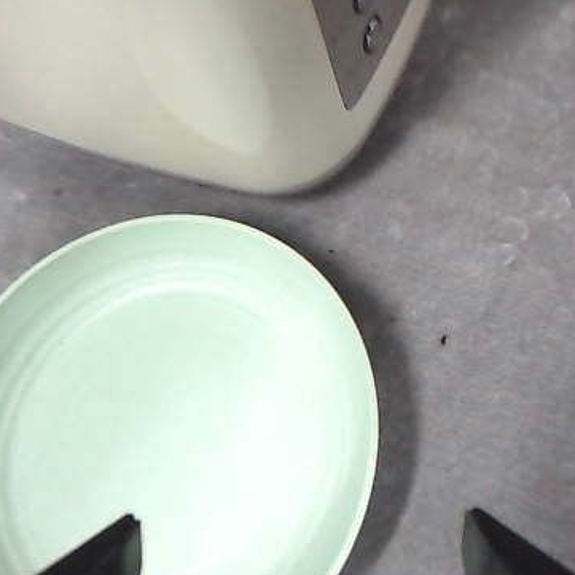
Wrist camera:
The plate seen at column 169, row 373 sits 21.1 centimeters from the gripper's fingertips.
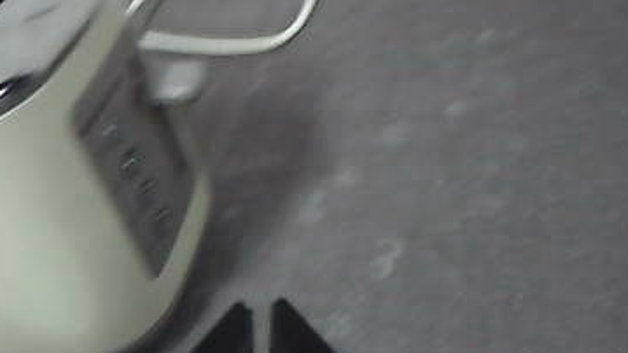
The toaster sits 23.7 centimeters from the gripper's fingertips.
